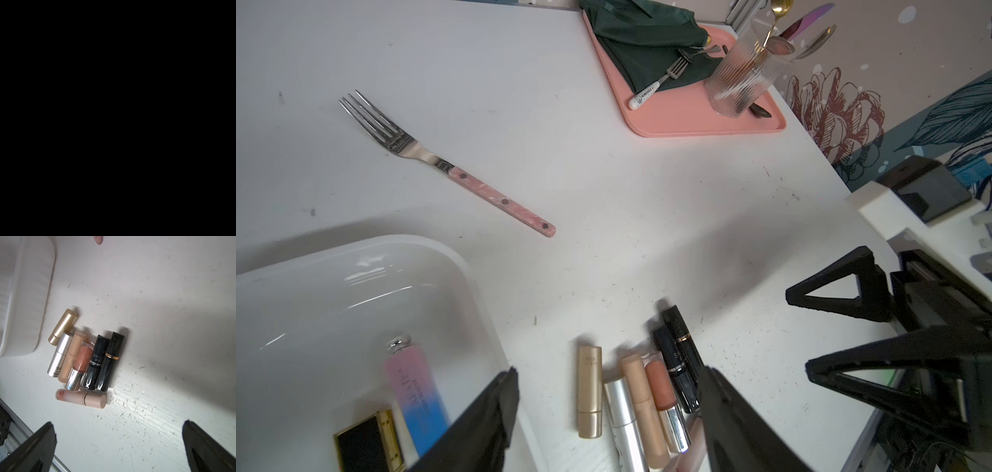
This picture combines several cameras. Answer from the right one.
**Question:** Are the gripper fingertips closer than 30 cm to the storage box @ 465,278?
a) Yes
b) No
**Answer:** a

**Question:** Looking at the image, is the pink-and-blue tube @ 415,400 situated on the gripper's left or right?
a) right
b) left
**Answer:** b

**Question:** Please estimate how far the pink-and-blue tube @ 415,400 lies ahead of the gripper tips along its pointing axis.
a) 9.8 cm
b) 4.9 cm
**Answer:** b

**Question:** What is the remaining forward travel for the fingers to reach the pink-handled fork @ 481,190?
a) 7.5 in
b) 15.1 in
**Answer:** a

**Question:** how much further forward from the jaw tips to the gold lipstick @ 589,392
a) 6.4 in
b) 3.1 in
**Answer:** b

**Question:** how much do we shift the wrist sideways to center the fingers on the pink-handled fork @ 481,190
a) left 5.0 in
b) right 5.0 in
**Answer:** a

